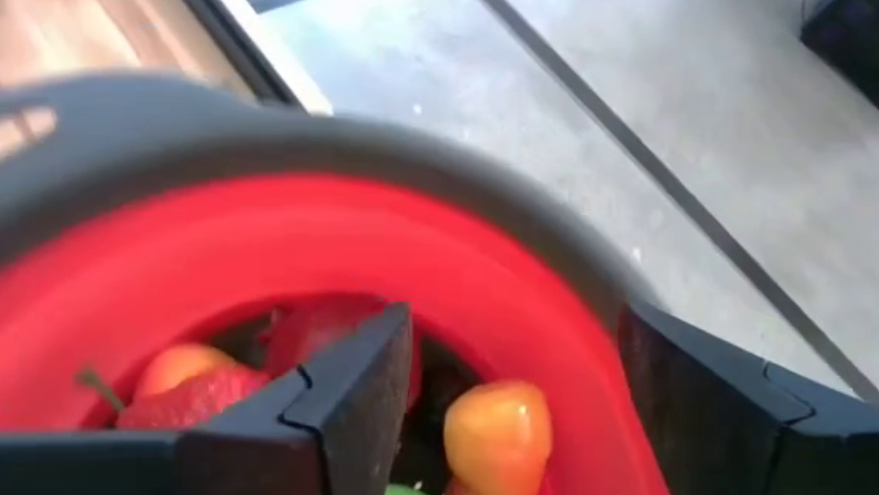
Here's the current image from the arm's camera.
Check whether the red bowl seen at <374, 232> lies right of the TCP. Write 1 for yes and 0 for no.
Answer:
0
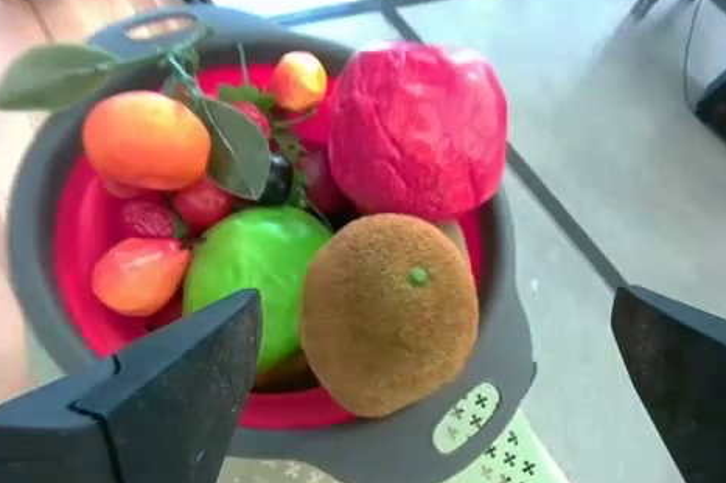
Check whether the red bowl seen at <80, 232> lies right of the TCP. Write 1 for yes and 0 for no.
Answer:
0
